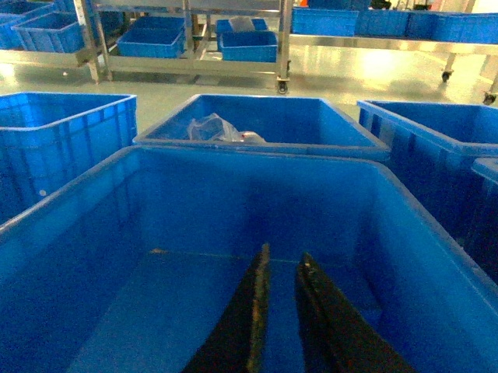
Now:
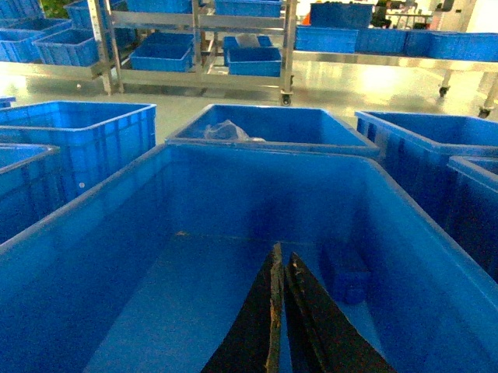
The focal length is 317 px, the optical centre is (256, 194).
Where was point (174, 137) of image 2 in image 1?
[144, 139]
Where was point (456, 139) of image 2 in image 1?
[467, 131]
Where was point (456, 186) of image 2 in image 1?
[483, 195]
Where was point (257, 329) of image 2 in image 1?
on the gripper
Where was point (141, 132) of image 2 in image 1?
[118, 127]
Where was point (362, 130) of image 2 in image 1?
[365, 123]
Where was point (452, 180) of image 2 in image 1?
[476, 187]
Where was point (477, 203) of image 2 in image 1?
out of view
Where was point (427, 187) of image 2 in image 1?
[444, 194]
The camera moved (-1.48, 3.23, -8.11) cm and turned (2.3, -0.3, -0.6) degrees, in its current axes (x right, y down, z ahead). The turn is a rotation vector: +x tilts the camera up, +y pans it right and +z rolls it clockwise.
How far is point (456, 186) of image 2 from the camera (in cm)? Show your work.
In image 1: (483, 195)
Lens distortion: small
With the camera's turn undone = (483, 195) rotated by (-2.3, 0.3, 0.6) degrees = (486, 210)
Shift in x = 486 - 456 = 30 px
Pixels from centre = 486 - 256 = 230 px
Depth = (focal length * move right - pixels from centre * move ahead) / shift = (317 * (-1.48) - 230 * (-8.11)) / 30 = (-469.16 - (-1865.3)) / 30 = 1396.14 / 30 = 46.5 cm
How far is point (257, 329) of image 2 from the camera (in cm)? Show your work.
In image 1: it moves with the camera, so can't triangulate
Depth ~ 6.7 cm
